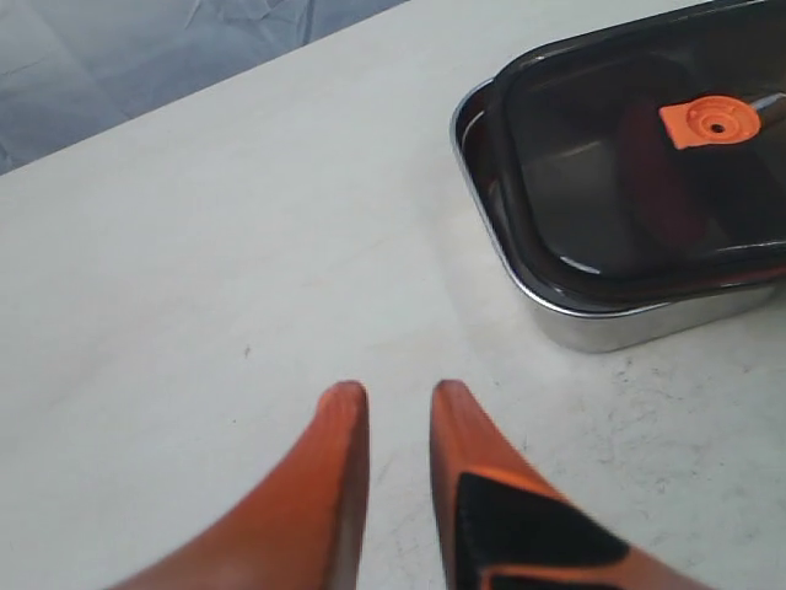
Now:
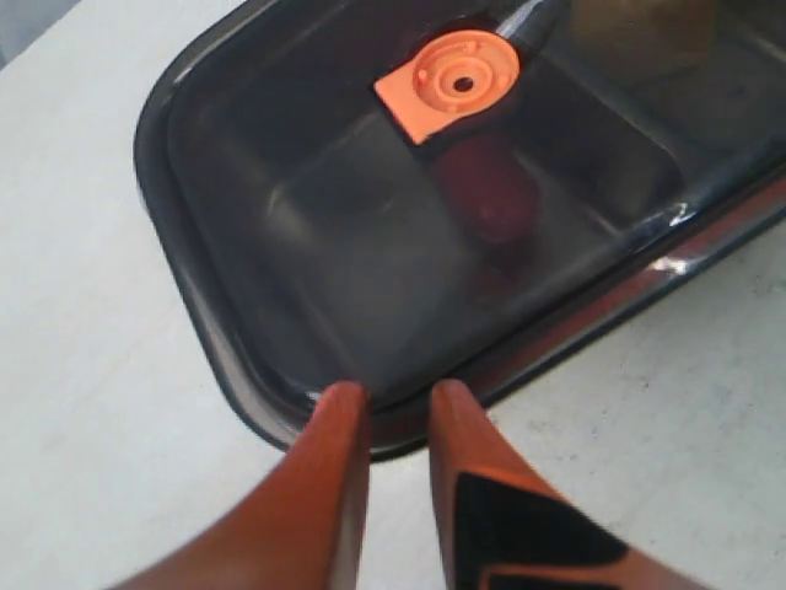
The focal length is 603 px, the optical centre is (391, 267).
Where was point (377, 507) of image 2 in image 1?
[530, 387]
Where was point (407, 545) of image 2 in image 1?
[545, 414]
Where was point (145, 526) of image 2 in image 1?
[366, 351]
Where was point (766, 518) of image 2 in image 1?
out of view
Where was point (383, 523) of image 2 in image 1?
[532, 397]
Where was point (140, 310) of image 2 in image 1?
[390, 221]
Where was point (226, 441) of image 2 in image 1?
[433, 318]
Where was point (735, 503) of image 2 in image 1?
[785, 457]
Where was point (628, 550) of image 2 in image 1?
on the gripper
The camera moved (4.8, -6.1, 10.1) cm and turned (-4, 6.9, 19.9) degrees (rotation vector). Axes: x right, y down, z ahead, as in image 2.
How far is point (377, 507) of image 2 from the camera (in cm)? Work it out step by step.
Match in image 1: (530, 387)
Lens distortion: small
Corrected for the turn = (530, 387) rotated by (4, -6.9, -19.9) degrees = (480, 302)
Parallax in y = 302 - 507 = -205 px
Pixels from centre = 302 - 267 = 35 px
Depth = (focal length * move down - pixels from centre * move ahead) / parallax = (603 * (-6.1) - 35 * 10.1) / (-205) = (-3678.3 - 353.5) / (-205) = -4031.8 / (-205) = 19.7 cm
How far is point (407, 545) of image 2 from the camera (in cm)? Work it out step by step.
Match in image 1: (545, 414)
Lens distortion: small
Corrected for the turn = (545, 414) rotated by (4, -6.9, -19.9) degrees = (501, 321)
Parallax in y = 321 - 545 = -224 px
Pixels from centre = 321 - 267 = 54 px
Depth = (focal length * move down - pixels from centre * move ahead) / parallax = (603 * (-6.1) - 54 * 10.1) / (-224) = (-3678.3 - 545.4) / (-224) = -4223.7 / (-224) = 18.9 cm
